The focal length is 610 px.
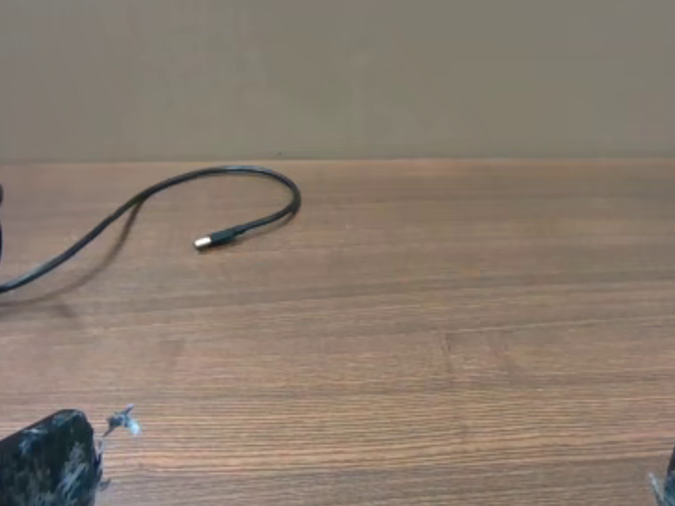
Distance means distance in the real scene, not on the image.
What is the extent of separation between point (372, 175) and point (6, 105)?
35.5 cm

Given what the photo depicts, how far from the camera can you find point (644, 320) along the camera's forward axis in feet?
1.268

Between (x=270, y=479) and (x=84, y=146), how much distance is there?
0.445 metres

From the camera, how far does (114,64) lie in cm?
57.5

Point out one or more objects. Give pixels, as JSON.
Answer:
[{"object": "cables", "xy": [75, 242]}]

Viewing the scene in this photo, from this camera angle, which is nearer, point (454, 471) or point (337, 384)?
point (454, 471)

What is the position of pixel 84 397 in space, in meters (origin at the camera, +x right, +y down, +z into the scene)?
(-0.138, 0.079, 0.346)

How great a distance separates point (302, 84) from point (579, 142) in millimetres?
294

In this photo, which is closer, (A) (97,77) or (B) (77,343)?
(B) (77,343)

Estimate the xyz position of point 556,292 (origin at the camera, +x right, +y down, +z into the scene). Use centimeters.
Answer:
(15.5, 2.8, 41.5)

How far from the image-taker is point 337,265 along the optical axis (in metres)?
0.452

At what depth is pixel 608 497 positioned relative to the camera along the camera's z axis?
0.909 feet

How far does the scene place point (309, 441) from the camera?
314mm

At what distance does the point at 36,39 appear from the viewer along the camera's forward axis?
56.4cm

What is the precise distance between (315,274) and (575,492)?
0.754 ft

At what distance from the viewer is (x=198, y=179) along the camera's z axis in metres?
0.582

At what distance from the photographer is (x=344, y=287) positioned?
429 millimetres

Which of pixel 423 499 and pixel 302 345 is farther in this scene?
pixel 302 345
